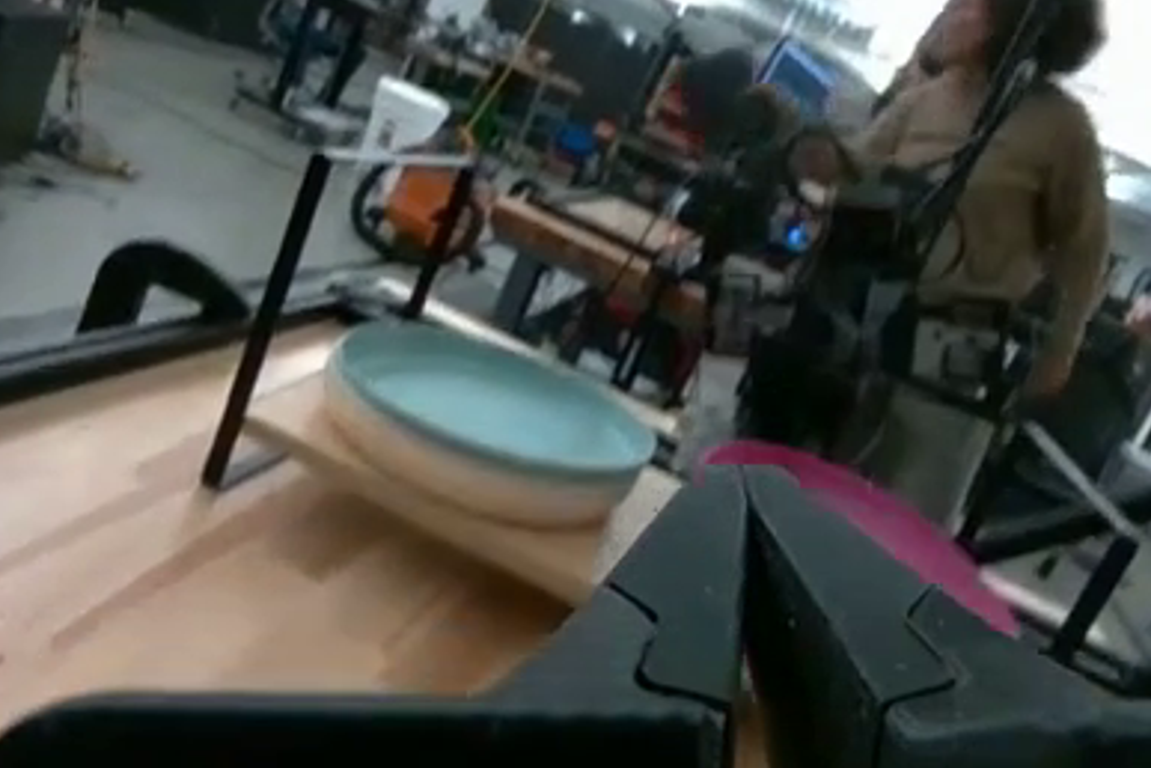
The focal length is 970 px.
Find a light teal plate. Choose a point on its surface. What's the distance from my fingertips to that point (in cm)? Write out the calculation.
Where the fingertips would meet: at (752, 509), depth ~ 11.0 cm
Light teal plate: at (501, 406), depth ~ 58.7 cm
Forward = object depth - fingertip depth = 58.7 - 11.0 = 47.7 cm
Right of the fingertips ~ -10.9 cm
Down from the fingertips ~ 2.1 cm
Distance = sqrt(forward**2 + right**2 + down**2) = sqrt(47.7**2 + (-10.9)**2 + 2.1**2) = 49.0 cm
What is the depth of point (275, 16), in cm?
496.6
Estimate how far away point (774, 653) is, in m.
0.085
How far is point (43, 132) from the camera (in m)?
3.493
